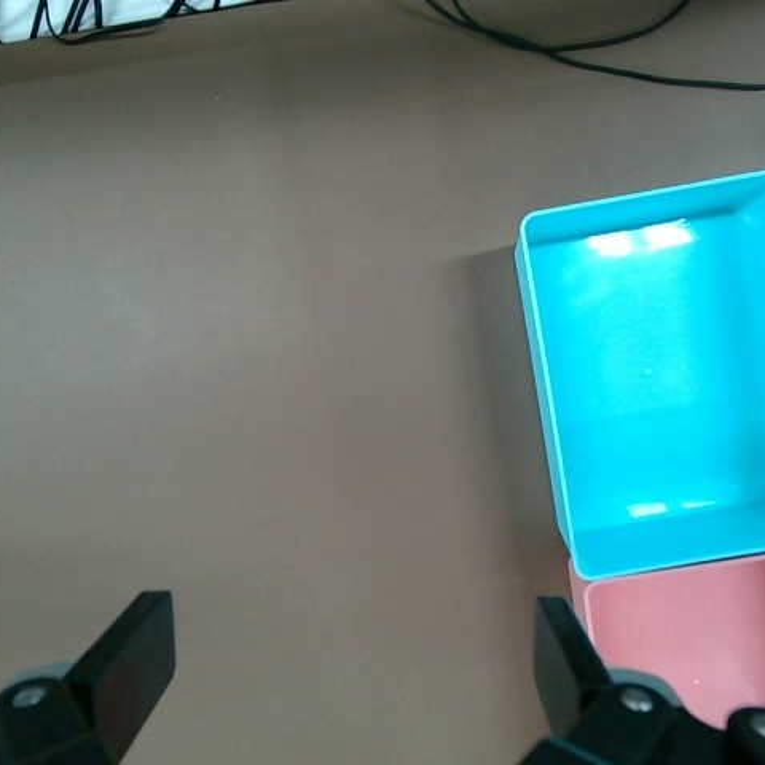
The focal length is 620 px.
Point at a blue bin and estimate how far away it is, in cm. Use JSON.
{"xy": [674, 311], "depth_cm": 62.8}
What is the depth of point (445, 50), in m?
0.621
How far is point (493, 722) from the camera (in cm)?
65.5
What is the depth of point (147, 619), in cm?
13.4
